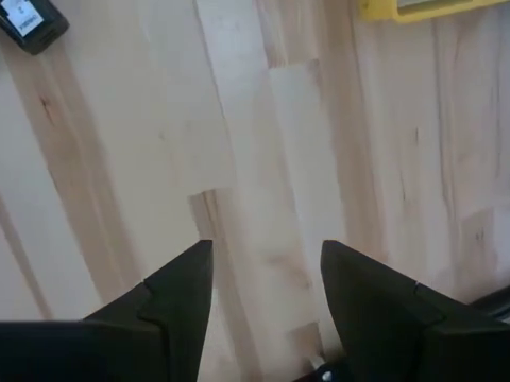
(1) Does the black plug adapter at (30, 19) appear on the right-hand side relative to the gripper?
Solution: No.
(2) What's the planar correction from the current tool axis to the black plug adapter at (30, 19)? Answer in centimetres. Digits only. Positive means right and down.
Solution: [-12.8, -8.1]
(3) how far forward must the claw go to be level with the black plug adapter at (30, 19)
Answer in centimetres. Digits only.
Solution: 12.1
